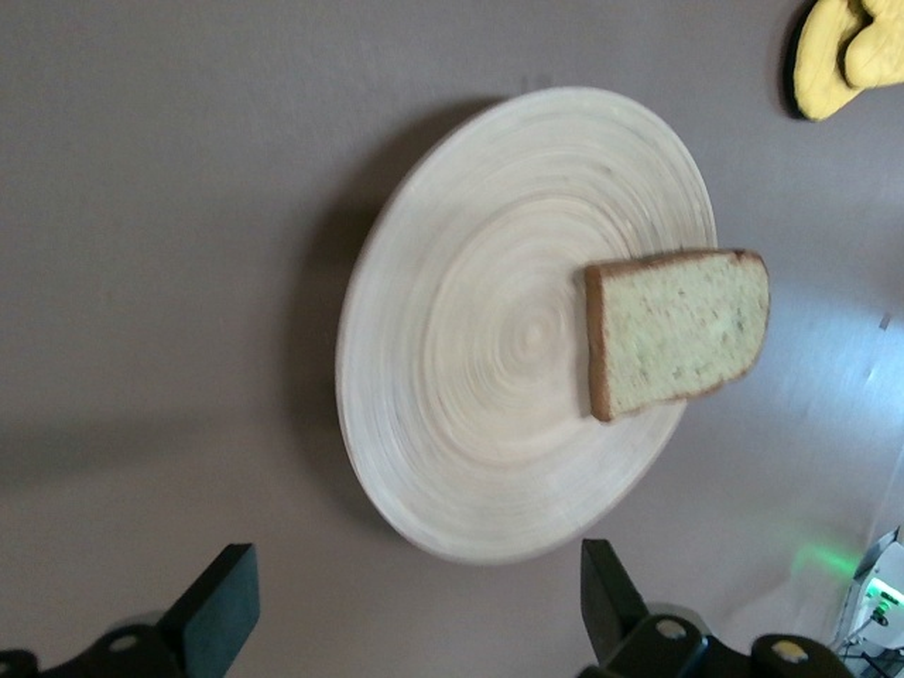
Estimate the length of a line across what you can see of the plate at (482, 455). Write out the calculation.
True span ≈ 29.5 cm
Edge pixels: (473, 562), (566, 88)
Apparent span = sqrt((566 - 473)^2 + (562 - 88)^2) = 483 px
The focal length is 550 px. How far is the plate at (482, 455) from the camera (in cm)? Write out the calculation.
Depth = focal length * true span / apparent span = 550 * 29.5 / 483 = 33.6 cm
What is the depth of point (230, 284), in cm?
26.1
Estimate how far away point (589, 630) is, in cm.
14.0
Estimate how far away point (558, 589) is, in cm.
49.2
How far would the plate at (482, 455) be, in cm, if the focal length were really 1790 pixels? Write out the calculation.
Depth = focal length * true span / apparent span = 1790 * 29.5 / 483 = 109.3 cm
